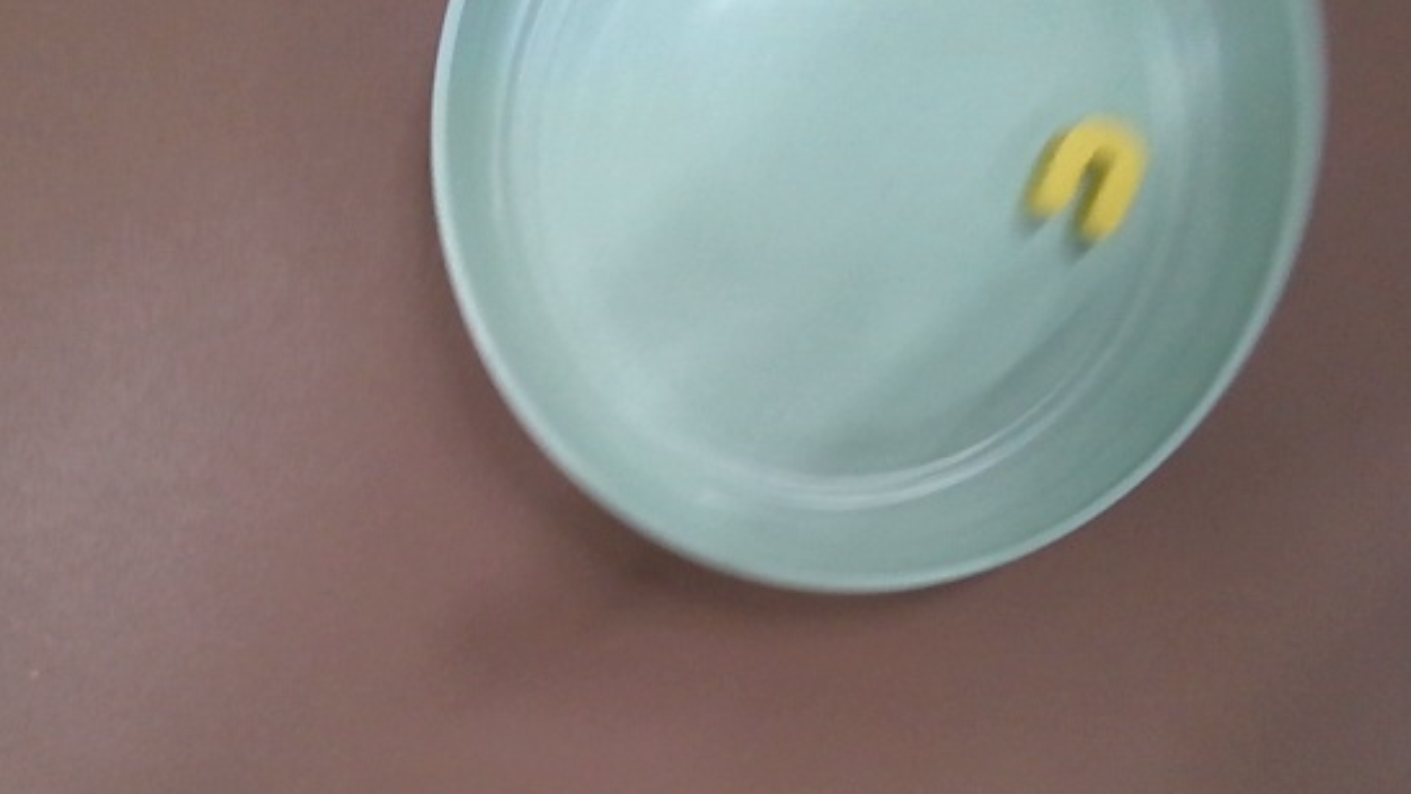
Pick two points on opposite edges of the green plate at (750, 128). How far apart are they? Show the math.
Physical size ≈ 19.6 cm
Opposite edges: (443, 239), (1298, 239)
Size in pixels = 1298 - 443 = 855 px
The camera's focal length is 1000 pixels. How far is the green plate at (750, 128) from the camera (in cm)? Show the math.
Depth = focal length * physical size / size in pixels = 1000 * 19.6 / 855 = 22.9 cm
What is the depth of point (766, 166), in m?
0.240
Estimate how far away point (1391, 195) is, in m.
0.252
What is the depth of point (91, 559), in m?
0.256
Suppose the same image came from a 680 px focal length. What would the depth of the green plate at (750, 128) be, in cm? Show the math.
Depth = focal length * physical size / size in pixels = 680 * 19.6 / 855 = 15.6 cm
